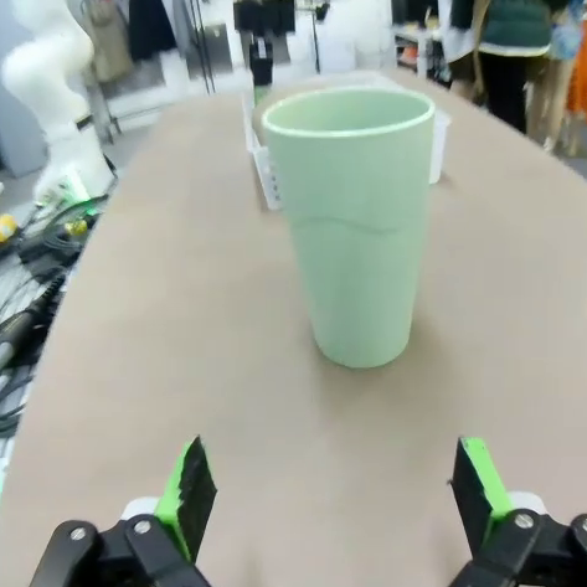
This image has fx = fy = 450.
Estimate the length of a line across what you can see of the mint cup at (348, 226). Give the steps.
True size: about 17.5 cm
Edge pixels: (348, 85), (348, 366)
Apparent size = 366 - 85 = 281 px
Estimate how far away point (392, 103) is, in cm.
23.3
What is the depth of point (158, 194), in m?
0.532
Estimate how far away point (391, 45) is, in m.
3.678
